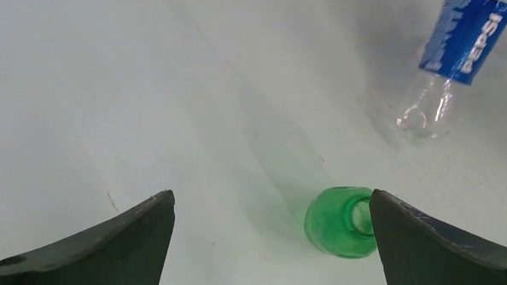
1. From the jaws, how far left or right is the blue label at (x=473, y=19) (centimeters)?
18.6 to the right
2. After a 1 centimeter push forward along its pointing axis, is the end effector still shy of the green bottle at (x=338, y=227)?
Yes.
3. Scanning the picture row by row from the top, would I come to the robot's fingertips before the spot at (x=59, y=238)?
Yes.
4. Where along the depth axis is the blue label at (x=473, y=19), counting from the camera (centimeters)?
30.8
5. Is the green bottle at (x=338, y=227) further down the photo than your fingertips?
Yes.
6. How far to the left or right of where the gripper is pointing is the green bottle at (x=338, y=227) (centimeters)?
4.5 to the right
